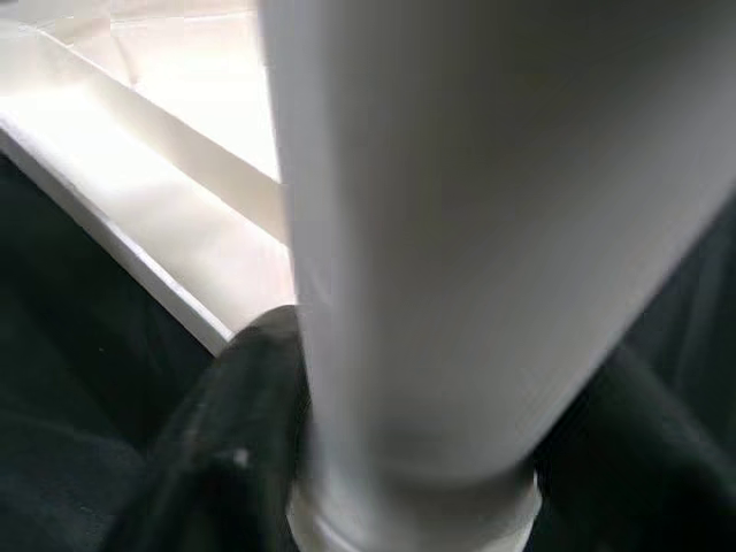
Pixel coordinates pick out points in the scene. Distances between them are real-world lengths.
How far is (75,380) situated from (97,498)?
3.8cm

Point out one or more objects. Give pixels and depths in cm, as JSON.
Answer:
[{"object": "leg", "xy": [438, 231], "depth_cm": 5.3}]

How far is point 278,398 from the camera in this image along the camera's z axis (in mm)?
61

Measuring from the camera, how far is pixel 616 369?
0.06 meters

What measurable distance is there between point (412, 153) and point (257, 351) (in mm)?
35

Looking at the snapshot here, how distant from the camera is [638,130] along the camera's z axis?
49 mm

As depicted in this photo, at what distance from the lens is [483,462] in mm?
61

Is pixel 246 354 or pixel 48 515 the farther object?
pixel 48 515

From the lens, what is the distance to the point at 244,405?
59 millimetres

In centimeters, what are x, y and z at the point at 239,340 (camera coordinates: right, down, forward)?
(-1.8, 1.0, 6.7)

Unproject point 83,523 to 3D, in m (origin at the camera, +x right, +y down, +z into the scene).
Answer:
(-0.068, 0.061, 0.111)

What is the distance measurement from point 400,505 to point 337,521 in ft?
0.04

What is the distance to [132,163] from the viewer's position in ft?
0.78

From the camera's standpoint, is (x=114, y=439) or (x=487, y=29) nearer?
(x=487, y=29)

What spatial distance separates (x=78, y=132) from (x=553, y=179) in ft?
0.90

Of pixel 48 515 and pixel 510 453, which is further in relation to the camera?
pixel 48 515

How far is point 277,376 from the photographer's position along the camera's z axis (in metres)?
0.06

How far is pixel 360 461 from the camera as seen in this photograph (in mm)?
62
